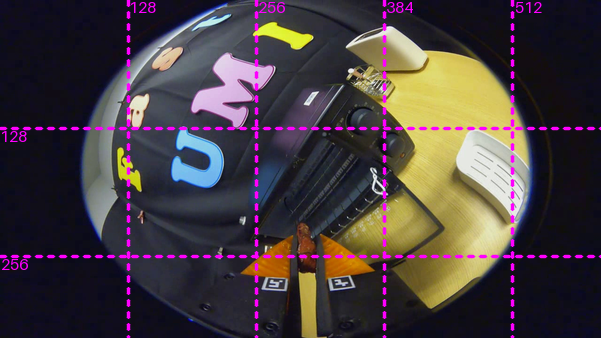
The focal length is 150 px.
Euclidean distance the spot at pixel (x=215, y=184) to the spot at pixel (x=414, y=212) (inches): 32.3
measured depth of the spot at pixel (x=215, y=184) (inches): 27.8
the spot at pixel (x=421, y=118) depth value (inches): 8.8
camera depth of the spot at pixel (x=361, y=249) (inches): 9.7
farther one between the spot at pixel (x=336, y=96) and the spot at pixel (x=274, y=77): spot at pixel (x=274, y=77)
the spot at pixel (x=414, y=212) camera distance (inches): 7.5
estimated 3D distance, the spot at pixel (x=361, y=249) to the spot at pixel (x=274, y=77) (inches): 28.8
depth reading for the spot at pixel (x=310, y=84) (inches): 21.8
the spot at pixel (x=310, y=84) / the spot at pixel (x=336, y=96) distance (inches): 21.3
